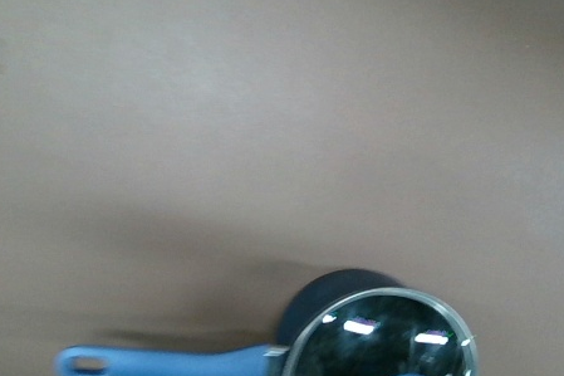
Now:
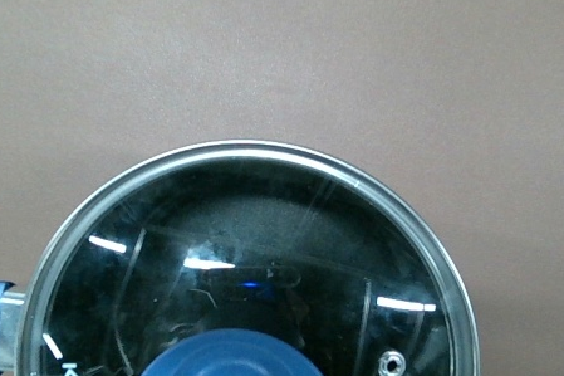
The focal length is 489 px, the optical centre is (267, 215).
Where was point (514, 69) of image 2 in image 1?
[491, 215]
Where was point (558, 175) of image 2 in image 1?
[508, 267]
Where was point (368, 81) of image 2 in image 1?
[421, 220]
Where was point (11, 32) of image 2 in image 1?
[233, 190]
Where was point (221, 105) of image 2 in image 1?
[345, 231]
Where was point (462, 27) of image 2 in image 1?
[468, 193]
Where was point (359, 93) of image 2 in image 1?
[416, 226]
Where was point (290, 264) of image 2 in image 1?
[397, 325]
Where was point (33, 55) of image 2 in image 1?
[244, 203]
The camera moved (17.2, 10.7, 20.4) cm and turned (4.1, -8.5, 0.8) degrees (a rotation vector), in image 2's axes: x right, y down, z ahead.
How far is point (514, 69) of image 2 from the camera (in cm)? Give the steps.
Match in image 1: (491, 215)
Lens distortion: small
Without the rotation = (491, 215) rotated by (-4.1, 8.5, -0.8) degrees = (587, 248)
Parallax in y = 248 - 69 = 179 px
Pixels from centre = 248 - 215 = 33 px
Depth = (focal length · move down - pixels from centre · move ahead) / parallax = (489 · 10.7 - 33 · 20.4) / 179 = (5232.3 - 673.2) / 179 = 4559.1 / 179 = 25.5 cm
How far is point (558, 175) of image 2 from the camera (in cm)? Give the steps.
Match in image 1: (508, 267)
Lens distortion: small
Without the rotation = (508, 267) rotated by (-4.1, 8.5, -0.8) degrees = (610, 305)
Parallax in y = 305 - 175 = 130 px
Pixels from centre = 305 - 215 = 90 px
Depth = (focal length · move down - pixels from centre · move ahead) / parallax = (489 · 10.7 - 90 · 20.4) / 130 = (5232.3 - 1836) / 130 = 3396.3 / 130 = 26.1 cm
